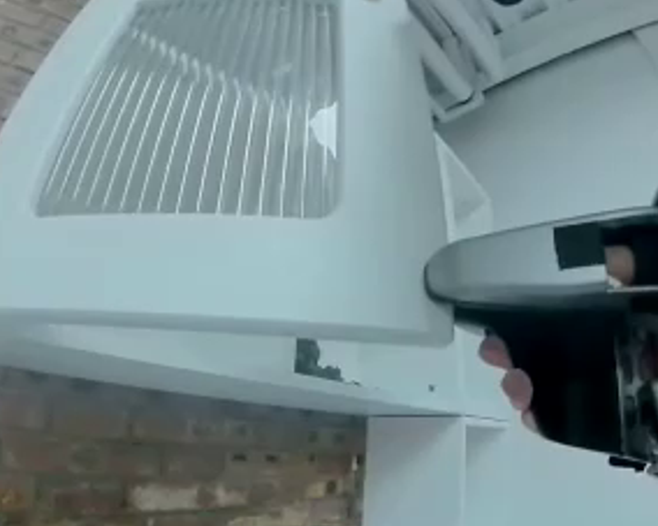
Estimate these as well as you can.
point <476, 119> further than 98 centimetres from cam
Yes
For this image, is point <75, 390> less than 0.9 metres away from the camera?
Yes
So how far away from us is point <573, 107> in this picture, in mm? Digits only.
1272
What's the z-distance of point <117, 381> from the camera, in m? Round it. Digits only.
0.41
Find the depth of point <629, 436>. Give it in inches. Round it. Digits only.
5
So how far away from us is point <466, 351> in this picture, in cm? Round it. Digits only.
86
